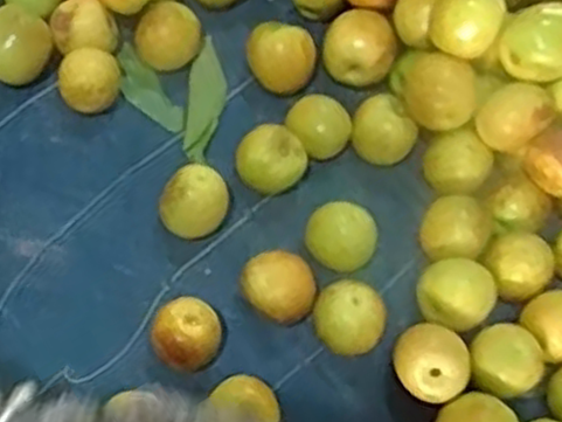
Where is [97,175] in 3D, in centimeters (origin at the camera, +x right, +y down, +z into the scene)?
(-10.5, -2.0, 47.7)

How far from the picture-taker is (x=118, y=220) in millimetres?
466

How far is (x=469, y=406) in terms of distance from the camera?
42.7cm

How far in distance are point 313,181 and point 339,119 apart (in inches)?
1.52

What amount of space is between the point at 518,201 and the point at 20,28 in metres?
0.29

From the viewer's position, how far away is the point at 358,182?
506 mm

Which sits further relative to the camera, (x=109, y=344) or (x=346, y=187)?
(x=346, y=187)

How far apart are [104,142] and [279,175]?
10.5cm

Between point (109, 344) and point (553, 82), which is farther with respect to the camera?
point (553, 82)

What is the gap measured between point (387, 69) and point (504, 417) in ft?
0.69

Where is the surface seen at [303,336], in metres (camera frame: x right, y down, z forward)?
(0.011, 0.067, 0.457)

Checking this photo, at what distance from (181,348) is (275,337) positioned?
0.198 feet

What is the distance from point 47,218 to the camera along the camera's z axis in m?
0.46

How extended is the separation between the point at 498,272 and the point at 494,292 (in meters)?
0.02

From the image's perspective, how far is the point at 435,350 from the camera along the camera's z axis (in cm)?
43.1

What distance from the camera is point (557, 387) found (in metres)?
0.45

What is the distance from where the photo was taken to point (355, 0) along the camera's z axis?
523 mm

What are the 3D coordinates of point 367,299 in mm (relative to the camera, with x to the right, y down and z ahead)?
(43, 45, 436)

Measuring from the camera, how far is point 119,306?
1.446 ft

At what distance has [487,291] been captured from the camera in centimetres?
45.2
